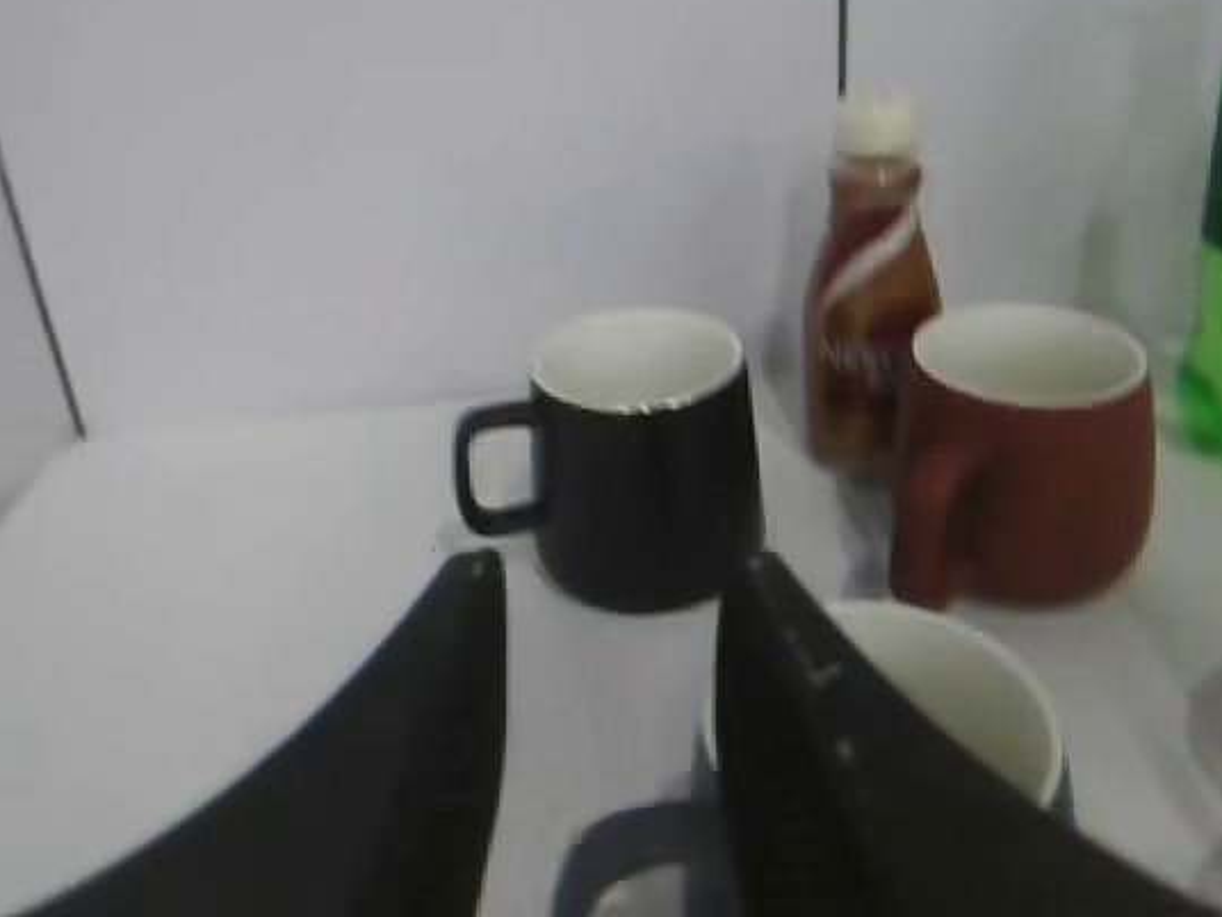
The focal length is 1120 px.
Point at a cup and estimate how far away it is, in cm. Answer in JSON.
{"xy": [1024, 436], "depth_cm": 36.4}
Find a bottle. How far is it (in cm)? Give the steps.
Position in the image: (872, 288)
Edges: (845, 471), (908, 98)
Apparent size = √((908 − 845)² + (471 − 98)²) = 378 px
Real size ≈ 15.7 cm
Distance = focal length × real size ÷ apparent size = 1120 × 15.7 ÷ 378 = 46.5 cm
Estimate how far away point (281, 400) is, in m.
0.575
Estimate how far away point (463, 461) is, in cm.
41.2
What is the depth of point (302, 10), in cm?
49.6
